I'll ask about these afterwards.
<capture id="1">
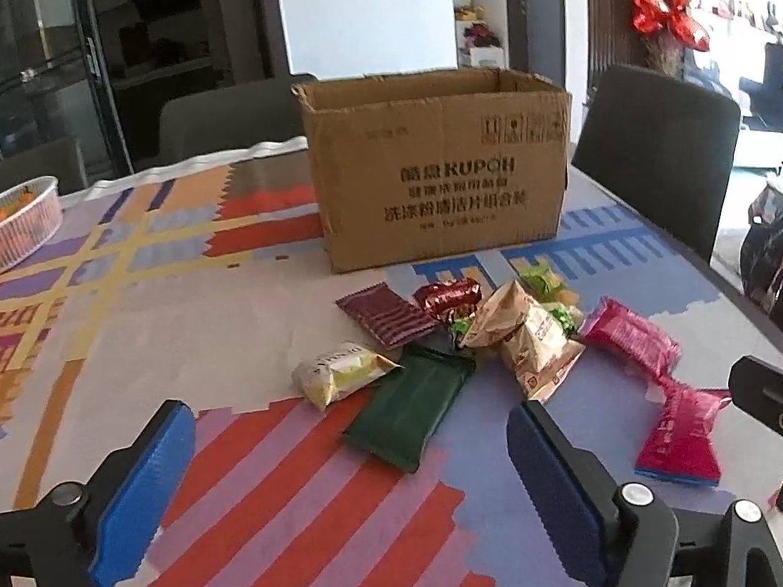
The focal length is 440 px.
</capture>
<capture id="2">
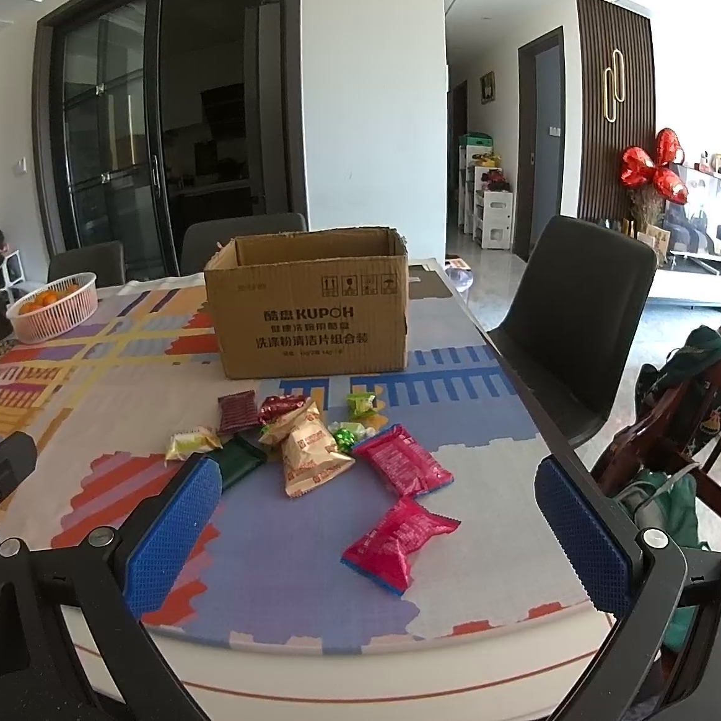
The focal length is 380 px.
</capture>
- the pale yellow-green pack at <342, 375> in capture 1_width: 3 centimetres
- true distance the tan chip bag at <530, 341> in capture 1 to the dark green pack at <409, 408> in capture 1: 9 centimetres
